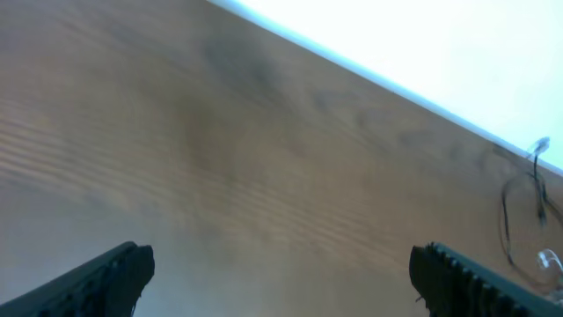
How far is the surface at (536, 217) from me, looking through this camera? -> about 0.683 metres
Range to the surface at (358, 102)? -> about 0.540 metres
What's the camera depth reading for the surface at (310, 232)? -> about 0.440 metres
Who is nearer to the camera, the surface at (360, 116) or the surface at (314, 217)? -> the surface at (314, 217)
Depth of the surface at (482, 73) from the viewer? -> about 0.494 metres
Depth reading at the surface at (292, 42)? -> about 0.510 metres
